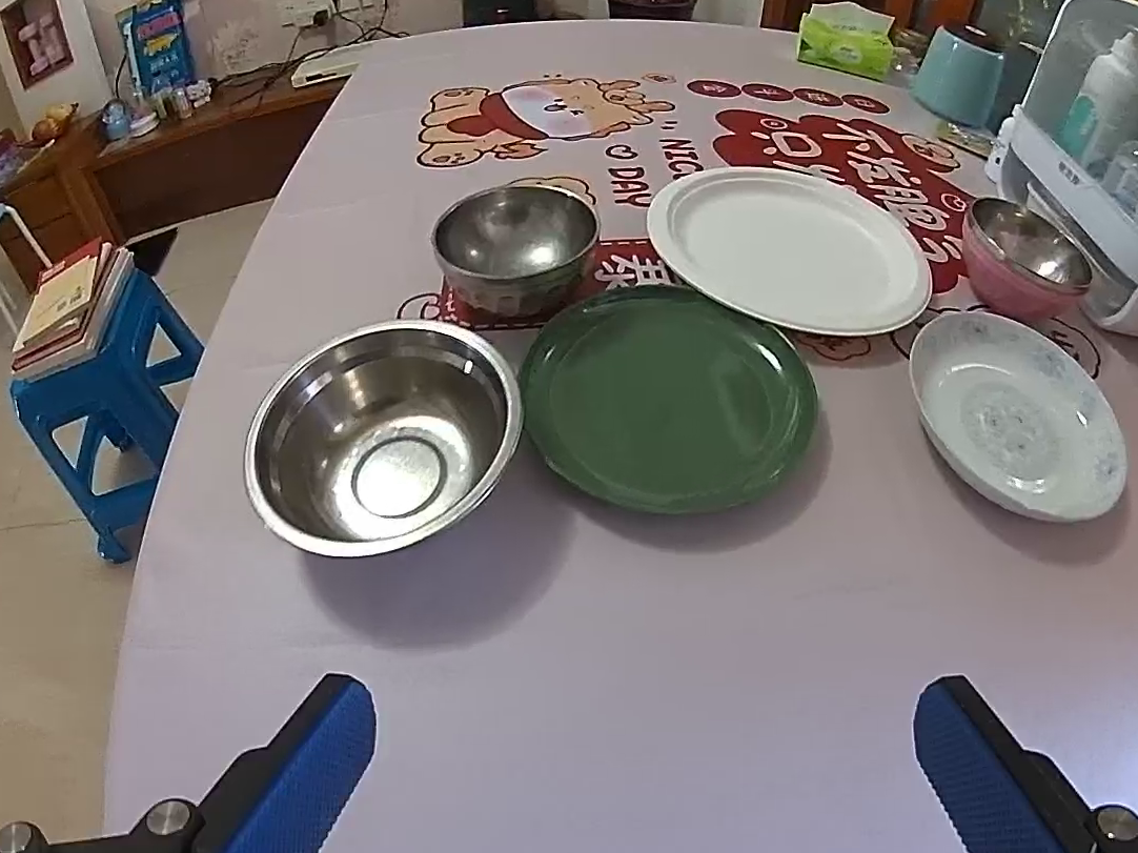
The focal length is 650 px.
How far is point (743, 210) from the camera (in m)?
0.513
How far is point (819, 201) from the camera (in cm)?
52.3
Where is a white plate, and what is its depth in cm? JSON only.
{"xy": [791, 249], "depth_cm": 48.6}
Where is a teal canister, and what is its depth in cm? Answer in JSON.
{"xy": [955, 68], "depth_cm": 63.8}
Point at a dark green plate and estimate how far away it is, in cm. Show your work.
Pixel: (668, 402)
Edges: (536, 342), (796, 467)
Span in pixels = √((796 − 536)² + (467 − 342)²) = 288 px
Physical span ≈ 17.4 cm
Depth = focal length × physical span ÷ span in pixels = 650 × 17.4 ÷ 288 = 39.3 cm
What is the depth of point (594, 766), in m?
0.281
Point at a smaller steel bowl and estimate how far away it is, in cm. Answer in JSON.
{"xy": [514, 249], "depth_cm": 41.7}
